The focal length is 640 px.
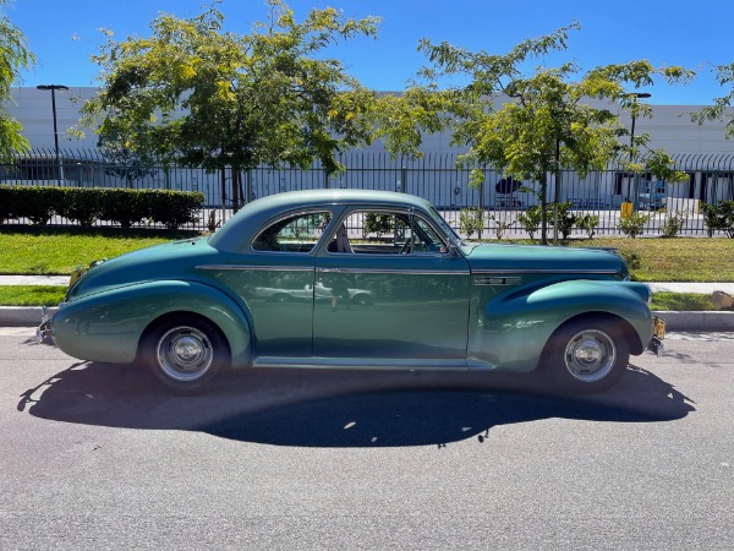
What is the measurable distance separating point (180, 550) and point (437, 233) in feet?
10.8

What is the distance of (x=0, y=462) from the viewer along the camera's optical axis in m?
4.20

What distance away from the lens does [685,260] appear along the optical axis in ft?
43.7

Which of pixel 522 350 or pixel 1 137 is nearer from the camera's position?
pixel 522 350

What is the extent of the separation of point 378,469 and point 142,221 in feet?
43.9

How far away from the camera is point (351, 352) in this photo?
5488 millimetres

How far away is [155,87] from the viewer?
31.2ft

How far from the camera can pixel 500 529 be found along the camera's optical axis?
3.45m

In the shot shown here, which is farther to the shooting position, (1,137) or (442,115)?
(442,115)

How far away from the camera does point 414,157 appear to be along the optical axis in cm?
1191

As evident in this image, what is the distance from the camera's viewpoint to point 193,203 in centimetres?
1598

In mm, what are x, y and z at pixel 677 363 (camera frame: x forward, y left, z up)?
(6840, -3289, -928)

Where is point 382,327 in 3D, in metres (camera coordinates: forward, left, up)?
(5.45, -0.13, -0.44)

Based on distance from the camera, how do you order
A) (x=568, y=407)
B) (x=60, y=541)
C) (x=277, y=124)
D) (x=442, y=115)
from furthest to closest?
(x=442, y=115) → (x=277, y=124) → (x=568, y=407) → (x=60, y=541)

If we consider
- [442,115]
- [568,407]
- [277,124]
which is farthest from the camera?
[442,115]

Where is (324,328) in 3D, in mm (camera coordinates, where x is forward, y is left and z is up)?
(5449, 357, -450)

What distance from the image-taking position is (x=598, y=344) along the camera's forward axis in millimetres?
5621

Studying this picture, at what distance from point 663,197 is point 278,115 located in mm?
34539

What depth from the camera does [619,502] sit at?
3756 mm

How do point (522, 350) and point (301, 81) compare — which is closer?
point (522, 350)

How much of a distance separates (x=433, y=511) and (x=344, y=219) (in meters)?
2.71

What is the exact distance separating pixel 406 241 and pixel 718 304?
561 centimetres

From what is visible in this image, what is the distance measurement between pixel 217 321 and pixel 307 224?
1131 mm
